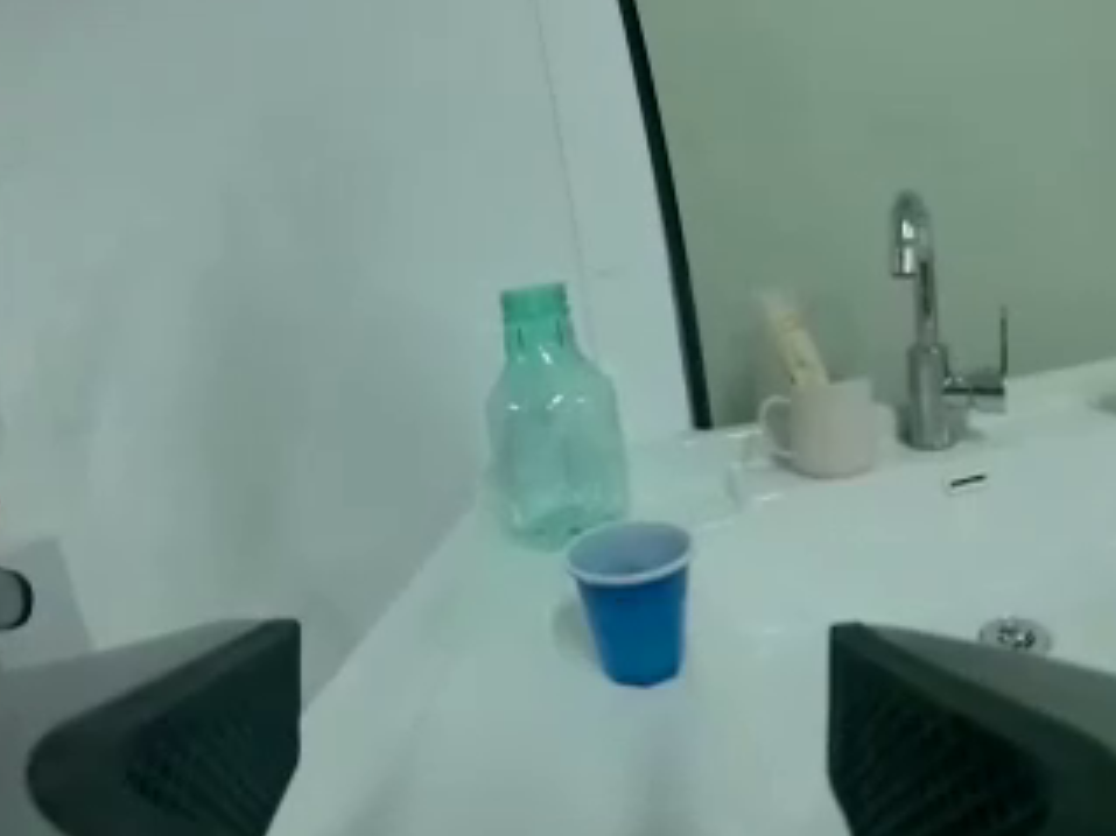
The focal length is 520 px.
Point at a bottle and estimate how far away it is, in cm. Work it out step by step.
Location: (547, 414)
Edges: (488, 418), (617, 418)
Size in pixels = 617 - 488 = 129 px
Actual size ≈ 12.0 cm
Distance = focal length × actual size / size in pixels = 520 × 12.0 / 129 = 48.4 cm
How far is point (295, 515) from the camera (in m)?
0.716
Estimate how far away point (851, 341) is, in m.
0.668
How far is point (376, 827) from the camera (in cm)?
17.1
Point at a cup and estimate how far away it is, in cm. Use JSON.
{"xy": [634, 603], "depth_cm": 25.7}
